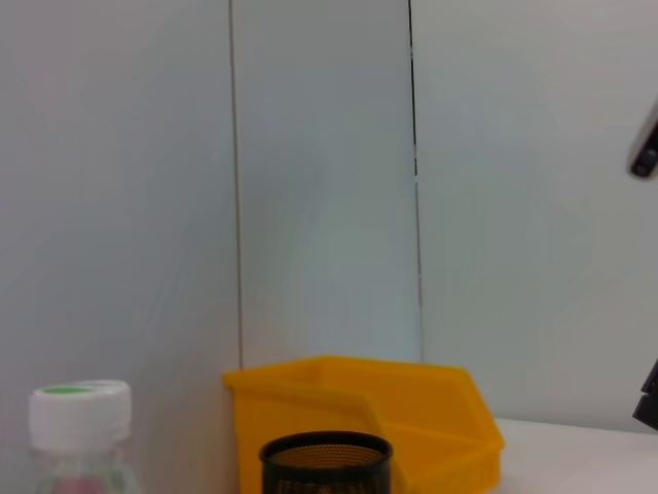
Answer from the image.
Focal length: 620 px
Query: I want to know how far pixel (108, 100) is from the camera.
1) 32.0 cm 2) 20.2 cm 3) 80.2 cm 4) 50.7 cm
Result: 4) 50.7 cm
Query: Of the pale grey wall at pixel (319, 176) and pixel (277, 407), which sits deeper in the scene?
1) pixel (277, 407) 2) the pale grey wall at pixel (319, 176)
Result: 2) the pale grey wall at pixel (319, 176)
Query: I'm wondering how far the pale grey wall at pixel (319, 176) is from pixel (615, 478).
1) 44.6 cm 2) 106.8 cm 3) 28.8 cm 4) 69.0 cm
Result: 1) 44.6 cm
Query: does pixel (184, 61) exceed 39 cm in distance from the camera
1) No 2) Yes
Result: 2) Yes
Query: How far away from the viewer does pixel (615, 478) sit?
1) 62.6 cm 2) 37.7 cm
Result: 1) 62.6 cm
